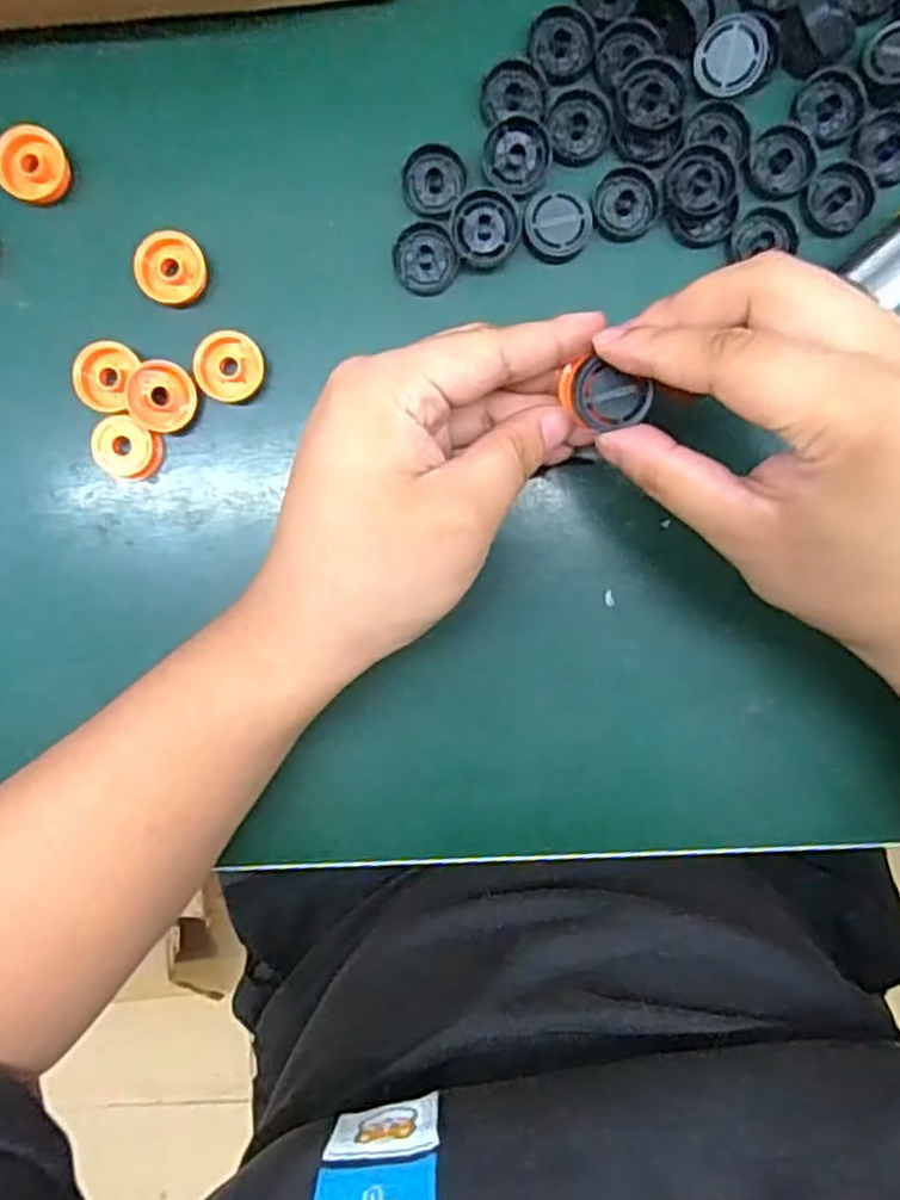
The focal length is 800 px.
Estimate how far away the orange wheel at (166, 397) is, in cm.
30.5
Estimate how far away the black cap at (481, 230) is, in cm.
30.2
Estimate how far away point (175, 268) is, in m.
0.30
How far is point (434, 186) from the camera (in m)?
0.30
